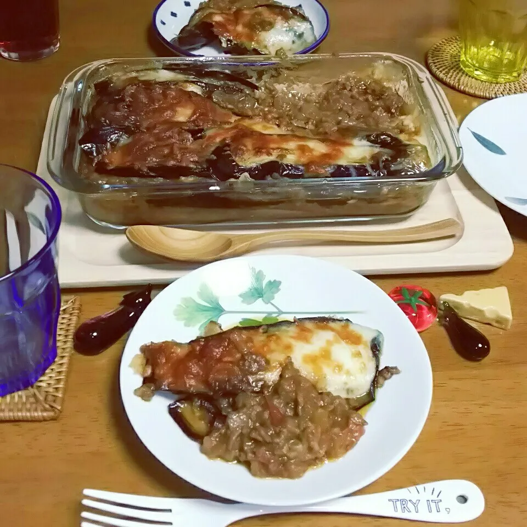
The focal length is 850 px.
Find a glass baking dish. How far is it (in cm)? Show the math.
Location: (251, 194)
Edge pixels: (47, 161), (459, 148)
Span in the image = sqrt((459 - 47)^2 + (161 - 148)^2) = 412 px
Actual span: about 26.7 cm
Distance from the camera = focal length * actual span / span in the image = 850 * 26.7 / 412 = 55.1 cm
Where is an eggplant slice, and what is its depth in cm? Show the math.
Location: (250, 29)
Edge pixels: (179, 32), (313, 29)
Span in the image = sqrt((313 - 179)^2 + (32 - 29)^2) = 134 px
Actual span: about 11.0 cm
Distance from the camera = focal length * actual span / span in the image = 850 * 11.0 / 134 = 69.8 cm
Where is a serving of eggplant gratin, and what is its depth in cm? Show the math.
Location: (271, 390)
Edge pixels: (135, 392), (396, 372)
Span in the image = sqrt((396 - 135)^2 + (392 - 372)^2) = 262 px
Actual span: about 13.9 cm
Distance from the camera = focal length * actual span / span in the image = 850 * 13.9 / 262 = 45.1 cm
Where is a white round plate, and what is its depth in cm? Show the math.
Location: (282, 302)
Edge pixels: (128, 341), (429, 398)
Span in the image = sqrt((429 - 128)^2 + (398 - 341)^2) = 306 px
Actual span: about 16.9 cm
Distance from the camera = focal length * actual span / span in the image = 850 * 16.9 / 306 = 46.9 cm
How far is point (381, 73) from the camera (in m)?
0.64
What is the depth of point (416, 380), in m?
0.46
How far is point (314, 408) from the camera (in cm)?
44.2
